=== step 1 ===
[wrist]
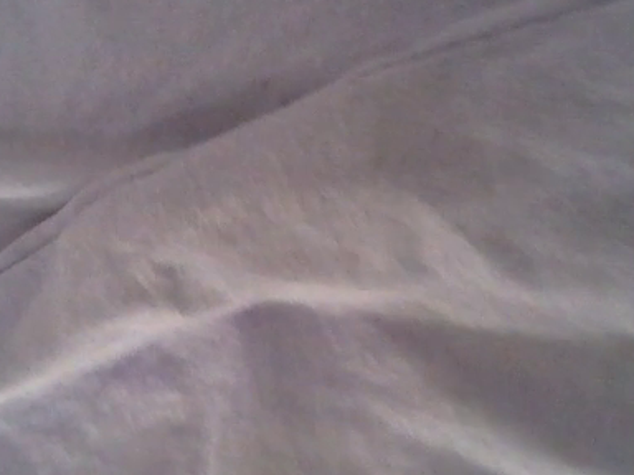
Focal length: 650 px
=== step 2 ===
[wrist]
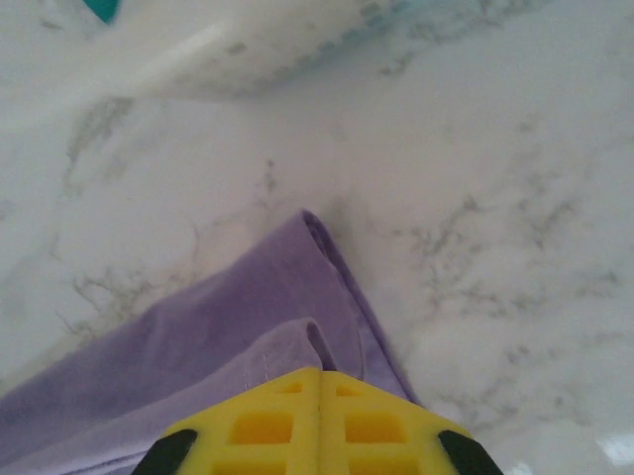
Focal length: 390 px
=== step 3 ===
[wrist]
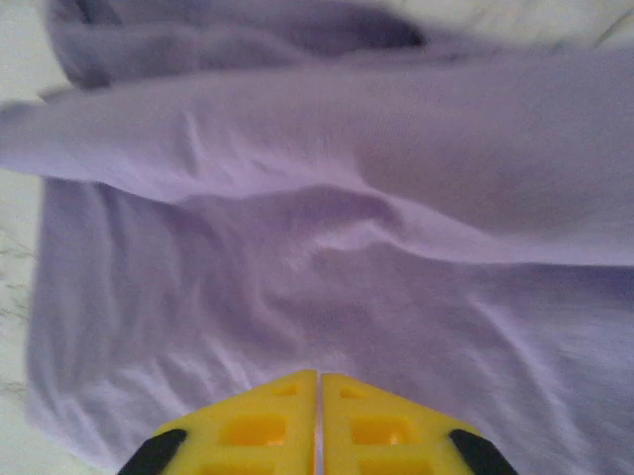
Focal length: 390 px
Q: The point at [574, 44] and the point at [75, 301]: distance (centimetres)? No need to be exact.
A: The distance separating the point at [574, 44] and the point at [75, 301] is roughly 21cm.
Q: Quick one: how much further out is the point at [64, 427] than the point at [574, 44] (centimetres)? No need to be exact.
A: Relative to the point at [574, 44], the point at [64, 427] is further back by 5cm.
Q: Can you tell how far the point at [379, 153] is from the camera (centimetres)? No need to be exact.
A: In camera coordinates, the point at [379, 153] has a depth of 9cm.
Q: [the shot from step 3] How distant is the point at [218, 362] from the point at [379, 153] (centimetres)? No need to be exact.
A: The point at [379, 153] and the point at [218, 362] are 10cm apart.
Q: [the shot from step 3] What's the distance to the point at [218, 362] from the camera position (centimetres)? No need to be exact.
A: The depth of the point at [218, 362] is 14cm.
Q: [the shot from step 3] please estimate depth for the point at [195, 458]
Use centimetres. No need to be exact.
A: Relative to the camera, the point at [195, 458] sits at a depth of 6cm.
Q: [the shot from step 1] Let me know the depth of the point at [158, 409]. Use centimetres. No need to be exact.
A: From the lens, the point at [158, 409] is about 14cm away.
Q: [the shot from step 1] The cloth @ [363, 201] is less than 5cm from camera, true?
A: nope
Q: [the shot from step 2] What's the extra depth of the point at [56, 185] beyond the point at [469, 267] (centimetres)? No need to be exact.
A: Seen from the camera, the point at [56, 185] lies further off than the point at [469, 267] by about 8cm.
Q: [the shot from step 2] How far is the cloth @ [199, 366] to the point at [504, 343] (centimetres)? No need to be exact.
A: Straight-line distance, the cloth @ [199, 366] to the point at [504, 343]: 14cm.
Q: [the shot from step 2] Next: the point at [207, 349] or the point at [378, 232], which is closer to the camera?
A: Checking the point at [207, 349] against the point at [378, 232], the one with less depth is the point at [378, 232].
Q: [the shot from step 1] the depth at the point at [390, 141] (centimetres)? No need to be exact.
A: Relative to the camera, the point at [390, 141] sits at a depth of 11cm.
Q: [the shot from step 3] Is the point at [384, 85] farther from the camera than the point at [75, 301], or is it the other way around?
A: Between the point at [384, 85] and the point at [75, 301], the object deeper in the scene is the point at [75, 301].
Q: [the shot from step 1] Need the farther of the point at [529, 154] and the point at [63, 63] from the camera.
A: For the point at [529, 154] versus the point at [63, 63], the deeper object is the point at [63, 63].
